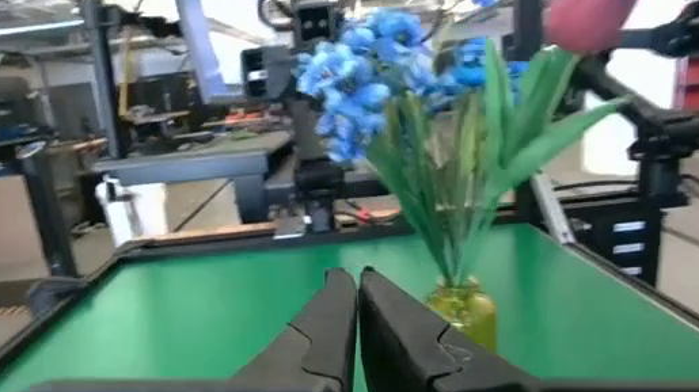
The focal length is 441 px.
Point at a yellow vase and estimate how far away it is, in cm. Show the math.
Pixel: (466, 308)
Edge pixels: (439, 284), (495, 328)
Apparent size = √((495 - 439)² + (328 - 284)²) = 71 px
Actual size ≈ 5.8 cm
Depth = focal length · actual size / apparent size = 441 · 5.8 / 71 = 36.0 cm
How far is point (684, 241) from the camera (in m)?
2.758
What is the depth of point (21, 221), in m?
3.495
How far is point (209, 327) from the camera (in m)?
0.532
